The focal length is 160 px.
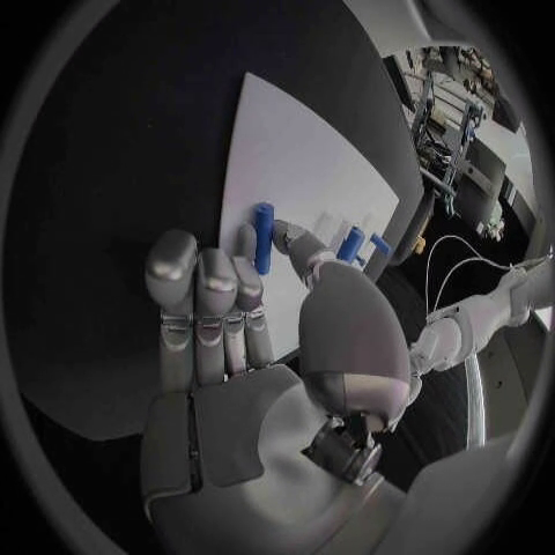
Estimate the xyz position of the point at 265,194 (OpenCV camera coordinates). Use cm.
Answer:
(-0.6, -5.1, 11.5)

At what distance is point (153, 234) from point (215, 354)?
7.8 centimetres

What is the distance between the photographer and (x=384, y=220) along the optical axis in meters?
0.280

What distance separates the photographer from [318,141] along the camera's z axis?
110 mm

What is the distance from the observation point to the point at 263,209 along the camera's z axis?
0.112 metres

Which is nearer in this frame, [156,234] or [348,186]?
[156,234]

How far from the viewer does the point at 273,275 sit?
0.177m

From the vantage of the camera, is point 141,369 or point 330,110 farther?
point 141,369

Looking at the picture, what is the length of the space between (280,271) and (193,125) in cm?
14.1

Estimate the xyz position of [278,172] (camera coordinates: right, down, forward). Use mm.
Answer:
(4, -64, 110)

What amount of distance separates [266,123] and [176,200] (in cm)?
7.2

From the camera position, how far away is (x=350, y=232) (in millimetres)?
177

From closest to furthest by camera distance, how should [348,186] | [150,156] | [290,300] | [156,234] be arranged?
[150,156] < [156,234] < [348,186] < [290,300]

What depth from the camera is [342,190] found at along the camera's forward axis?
158 millimetres

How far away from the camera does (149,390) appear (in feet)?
0.573

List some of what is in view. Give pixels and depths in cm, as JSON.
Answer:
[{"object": "short blue peg", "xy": [264, 237], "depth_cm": 12.4}]

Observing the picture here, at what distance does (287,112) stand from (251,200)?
0.193 ft

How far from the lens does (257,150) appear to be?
9.2 cm
